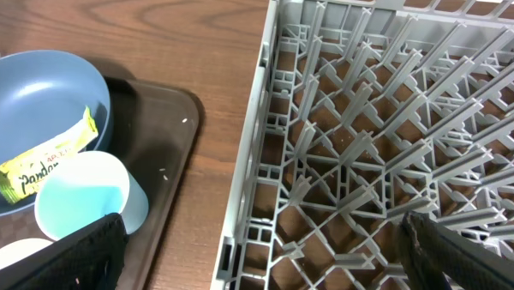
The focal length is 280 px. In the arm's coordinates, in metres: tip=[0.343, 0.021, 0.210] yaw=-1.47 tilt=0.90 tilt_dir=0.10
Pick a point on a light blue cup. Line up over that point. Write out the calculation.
Light blue cup: at (91, 190)
Going straight down, the gripper lands at: (257, 263)
Gap right in the picture ≈ -0.163 m
Gap up in the picture ≈ 0.062 m
Picture right, in the arm's axes = (cos(yaw), sin(yaw)) = (cos(-1.47), sin(-1.47)) = (0.101, -0.995)
Picture up, in the arm's axes = (-sin(yaw), cos(yaw)) = (0.995, 0.101)
Move = gap right * picture right + gap up * picture up = -0.163 * (0.101, -0.995) + 0.062 * (0.995, 0.101) = (0.045, 0.168) m
Goal = tip + move = (0.343, 0.021) + (0.045, 0.168) = (0.388, 0.189) m
Length of the move = sqrt(0.045^2 + 0.168^2) = 0.174 m
Lined up before moving (within 0.02 m)? 0.174 >= 0.02, so no
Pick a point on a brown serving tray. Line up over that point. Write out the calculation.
Brown serving tray: at (155, 111)
Going straight down, the gripper lands at: (257, 263)
Gap right in the picture ≈ -0.135 m
Gap up in the picture ≈ 0.179 m
Picture right, in the arm's axes = (cos(yaw), sin(yaw)) = (cos(-1.47), sin(-1.47)) = (0.101, -0.995)
Picture up, in the arm's axes = (-sin(yaw), cos(yaw)) = (0.995, 0.101)
Move = gap right * picture right + gap up * picture up = -0.135 * (0.101, -0.995) + 0.179 * (0.995, 0.101) = (0.164, 0.152) m
Goal = tip + move = (0.343, 0.021) + (0.164, 0.152) = (0.507, 0.173) m
Length of the move = sqrt(0.164^2 + 0.152^2) = 0.224 m
Lined up before moving (within 0.02 m)? 0.224 >= 0.02, so no
